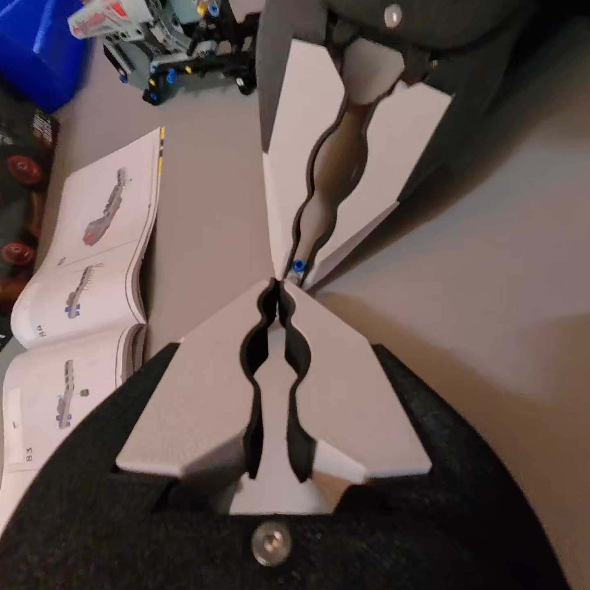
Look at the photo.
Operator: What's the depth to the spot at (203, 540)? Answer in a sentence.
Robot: The range from the camera to the spot at (203, 540) is 47 mm.
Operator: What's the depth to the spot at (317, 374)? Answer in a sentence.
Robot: The range from the camera to the spot at (317, 374) is 85 mm.
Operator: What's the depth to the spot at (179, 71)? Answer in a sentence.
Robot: The range from the camera to the spot at (179, 71) is 283 mm.
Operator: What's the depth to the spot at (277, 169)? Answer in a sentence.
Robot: The range from the camera to the spot at (277, 169) is 151 mm.
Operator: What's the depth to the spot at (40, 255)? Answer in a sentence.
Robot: The range from the camera to the spot at (40, 255) is 310 mm.
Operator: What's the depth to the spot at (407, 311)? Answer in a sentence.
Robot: The range from the camera to the spot at (407, 311) is 166 mm.
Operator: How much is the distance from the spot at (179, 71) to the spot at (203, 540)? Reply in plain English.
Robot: Straight-line distance, the spot at (179, 71) to the spot at (203, 540): 336 mm.
